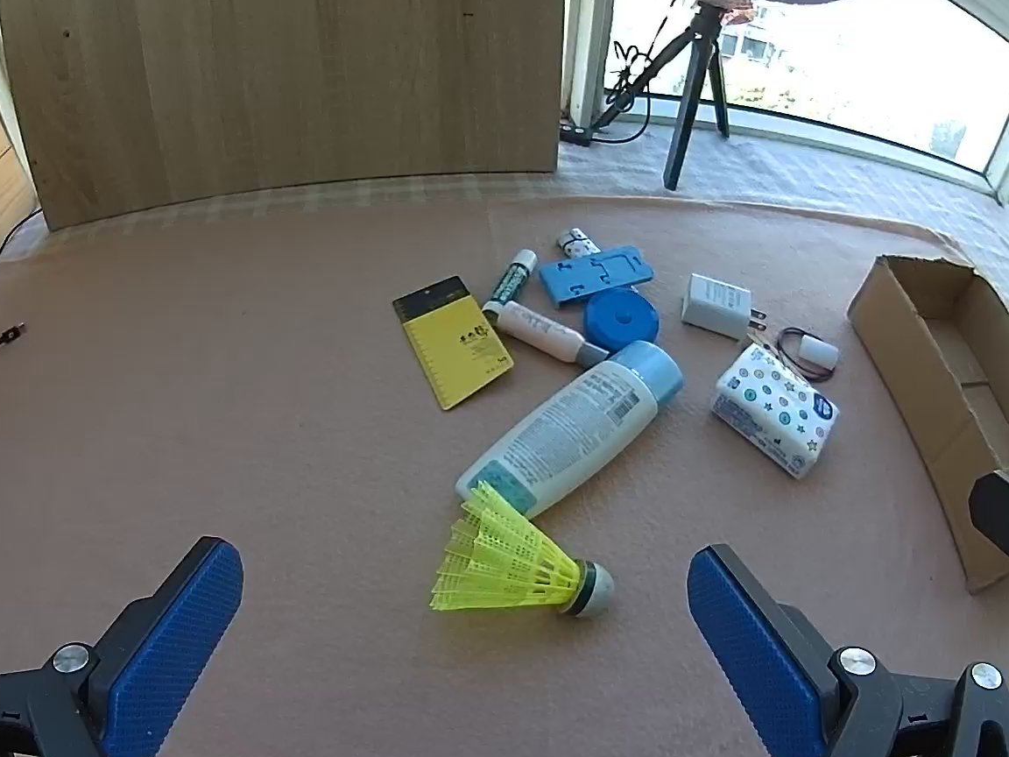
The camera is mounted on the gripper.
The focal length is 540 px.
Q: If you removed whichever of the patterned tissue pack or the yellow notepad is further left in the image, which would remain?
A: The patterned tissue pack
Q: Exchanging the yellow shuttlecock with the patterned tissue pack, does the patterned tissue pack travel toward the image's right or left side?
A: Left
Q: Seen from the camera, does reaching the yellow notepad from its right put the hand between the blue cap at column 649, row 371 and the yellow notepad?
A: Yes
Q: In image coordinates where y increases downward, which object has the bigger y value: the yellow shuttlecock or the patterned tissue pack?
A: The yellow shuttlecock
